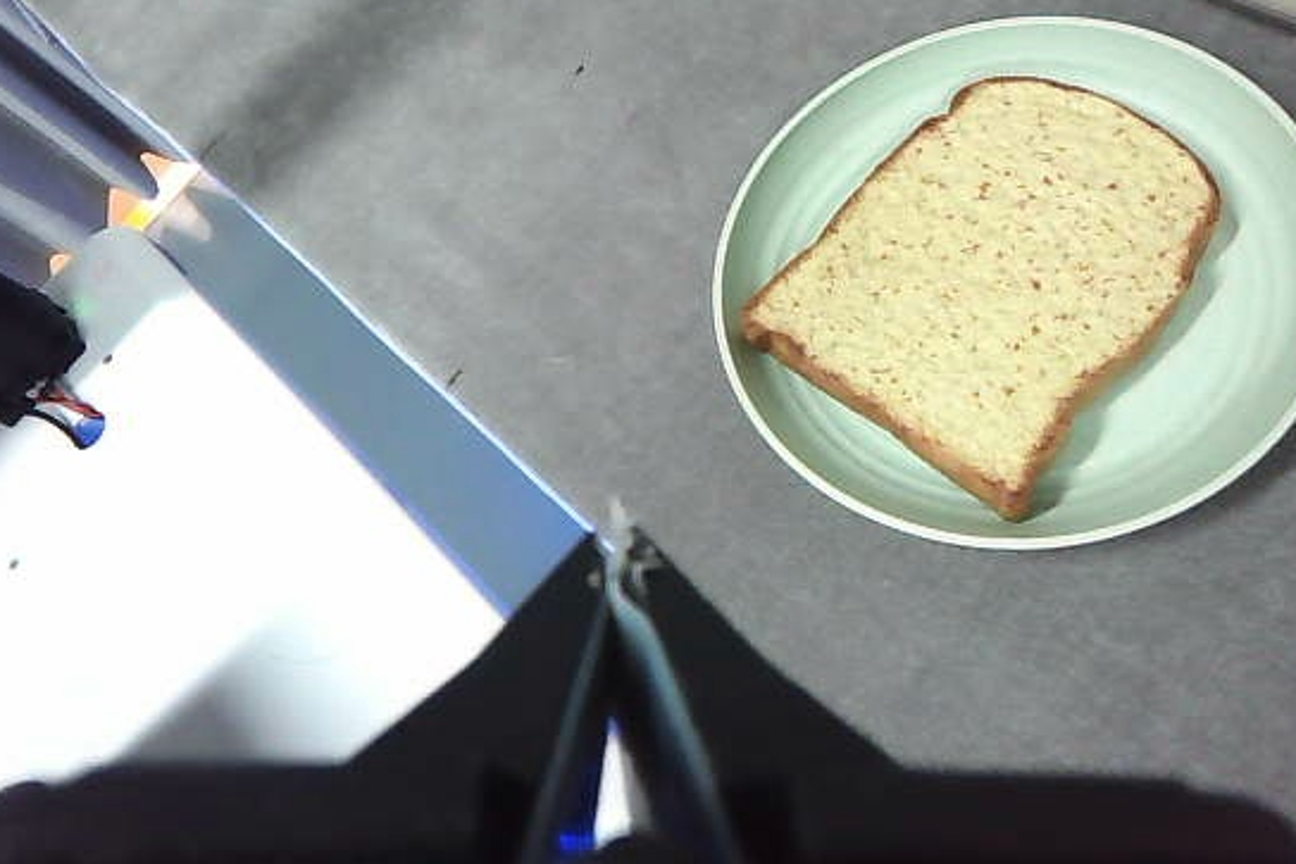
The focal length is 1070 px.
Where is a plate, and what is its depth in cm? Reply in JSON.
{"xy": [1242, 355], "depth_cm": 34.4}
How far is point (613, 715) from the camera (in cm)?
12.0
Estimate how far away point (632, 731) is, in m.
0.109
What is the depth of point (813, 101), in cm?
41.3
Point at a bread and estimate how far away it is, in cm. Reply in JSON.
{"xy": [1013, 258], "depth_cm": 36.3}
